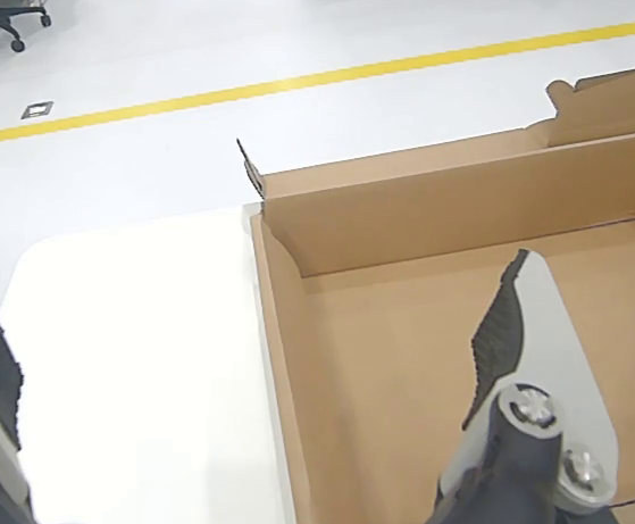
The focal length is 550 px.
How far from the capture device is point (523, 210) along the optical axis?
0.42 metres

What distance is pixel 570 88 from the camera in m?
0.57

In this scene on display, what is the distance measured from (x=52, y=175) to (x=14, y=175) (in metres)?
0.17

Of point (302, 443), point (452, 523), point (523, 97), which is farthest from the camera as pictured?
point (523, 97)

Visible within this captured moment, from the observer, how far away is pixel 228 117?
199.7 cm

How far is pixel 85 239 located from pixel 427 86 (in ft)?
5.83

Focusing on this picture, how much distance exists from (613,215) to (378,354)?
21.2 centimetres

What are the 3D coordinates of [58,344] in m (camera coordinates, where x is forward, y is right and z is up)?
(0.389, -0.194, -0.064)

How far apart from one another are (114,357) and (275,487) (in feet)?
0.49

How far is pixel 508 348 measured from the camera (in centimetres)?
10.8

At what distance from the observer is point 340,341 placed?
0.37m

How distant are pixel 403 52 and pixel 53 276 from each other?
6.815ft

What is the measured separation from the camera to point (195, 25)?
8.709 feet

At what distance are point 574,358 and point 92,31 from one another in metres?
3.23

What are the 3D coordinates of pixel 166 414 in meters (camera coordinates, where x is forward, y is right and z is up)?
(0.351, -0.098, -0.100)

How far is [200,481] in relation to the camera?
1.053ft

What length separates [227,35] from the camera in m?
2.51

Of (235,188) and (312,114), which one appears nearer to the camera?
(235,188)

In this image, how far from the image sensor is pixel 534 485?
0.258 feet

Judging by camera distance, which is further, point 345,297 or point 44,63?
point 44,63

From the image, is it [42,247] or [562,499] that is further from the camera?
[42,247]

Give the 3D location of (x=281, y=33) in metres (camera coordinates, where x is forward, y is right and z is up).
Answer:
(2.470, -0.161, 1.062)

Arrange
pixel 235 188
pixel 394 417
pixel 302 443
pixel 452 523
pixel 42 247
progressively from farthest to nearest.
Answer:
pixel 235 188 > pixel 42 247 > pixel 394 417 > pixel 302 443 > pixel 452 523
